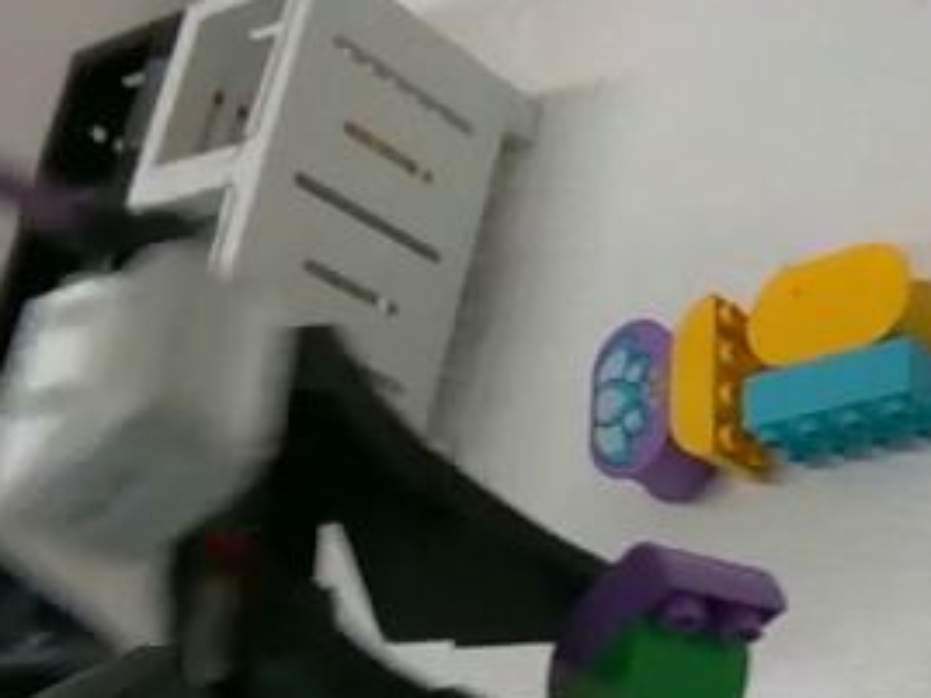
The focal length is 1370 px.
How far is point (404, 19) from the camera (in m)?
0.577
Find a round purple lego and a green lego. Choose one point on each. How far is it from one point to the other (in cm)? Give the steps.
Round purple lego: pixel (630, 408), depth: about 49.8 cm
Green lego: pixel (658, 692), depth: about 31.3 cm
Gap in the image plane: about 7.9 cm
Depth gap = 49.8 - 31.3 = 18.5 cm
Total distance = sqrt(gap in the image plane^2 + depth gap^2) = sqrt(7.9^2 + 18.5^2) = 20.1 cm
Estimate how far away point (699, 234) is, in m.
0.546
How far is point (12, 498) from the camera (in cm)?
21.7
